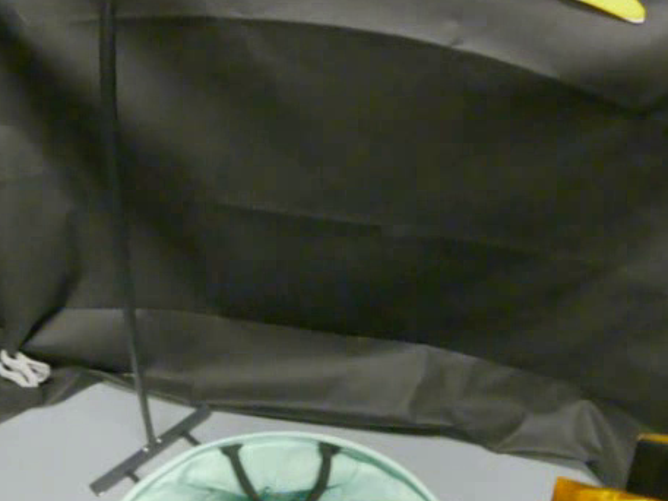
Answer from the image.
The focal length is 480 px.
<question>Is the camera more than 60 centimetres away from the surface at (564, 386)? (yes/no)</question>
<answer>yes</answer>
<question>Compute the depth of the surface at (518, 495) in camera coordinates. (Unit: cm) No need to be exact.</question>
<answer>75 centimetres</answer>
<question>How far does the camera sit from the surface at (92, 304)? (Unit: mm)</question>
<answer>761 millimetres</answer>
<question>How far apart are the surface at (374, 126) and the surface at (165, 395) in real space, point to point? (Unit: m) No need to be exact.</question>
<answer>0.63 metres</answer>
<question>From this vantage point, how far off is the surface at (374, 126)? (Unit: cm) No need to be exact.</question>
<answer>56 centimetres</answer>
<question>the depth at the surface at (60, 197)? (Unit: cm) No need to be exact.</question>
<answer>65 centimetres</answer>
